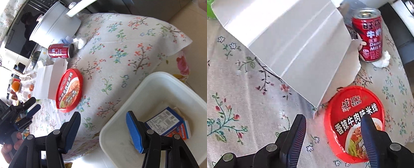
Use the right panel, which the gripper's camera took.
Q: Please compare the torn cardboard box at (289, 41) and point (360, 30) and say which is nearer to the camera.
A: the torn cardboard box at (289, 41)
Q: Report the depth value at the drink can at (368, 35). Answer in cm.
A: approximately 22.4 cm
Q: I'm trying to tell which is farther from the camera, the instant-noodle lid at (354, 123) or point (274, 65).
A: the instant-noodle lid at (354, 123)
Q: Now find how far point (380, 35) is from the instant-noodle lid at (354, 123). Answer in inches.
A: approximately 6.0 in
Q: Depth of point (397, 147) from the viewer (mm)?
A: approximately 68 mm
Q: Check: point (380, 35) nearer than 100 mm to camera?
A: no
